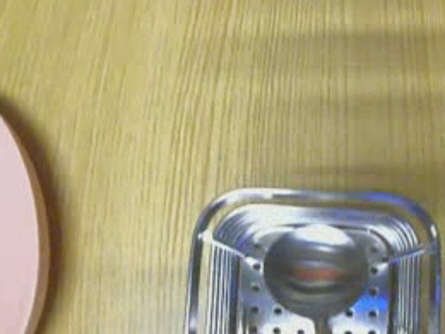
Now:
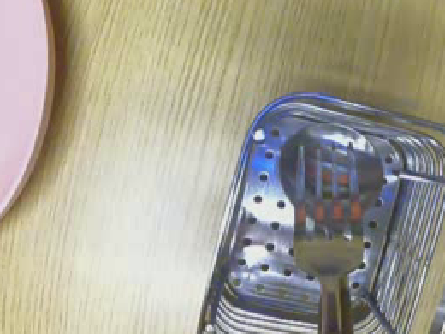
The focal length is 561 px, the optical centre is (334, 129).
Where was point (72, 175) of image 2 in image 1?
[81, 313]
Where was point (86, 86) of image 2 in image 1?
[79, 232]
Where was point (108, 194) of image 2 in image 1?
[121, 325]
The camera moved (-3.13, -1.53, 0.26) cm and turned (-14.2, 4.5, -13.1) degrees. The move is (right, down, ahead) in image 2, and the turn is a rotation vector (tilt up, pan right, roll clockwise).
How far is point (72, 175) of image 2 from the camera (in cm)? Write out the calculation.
In image 1: (81, 313)
Lens distortion: too large to triangulate
Depth by eye: about 23.9 cm
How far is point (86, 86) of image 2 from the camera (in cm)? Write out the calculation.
In image 1: (79, 232)
Lens distortion: too large to triangulate
Depth by eye: about 24.4 cm
